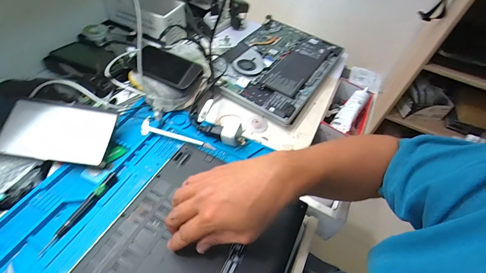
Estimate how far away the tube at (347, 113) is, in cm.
60.2
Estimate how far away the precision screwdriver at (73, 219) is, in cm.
37.0
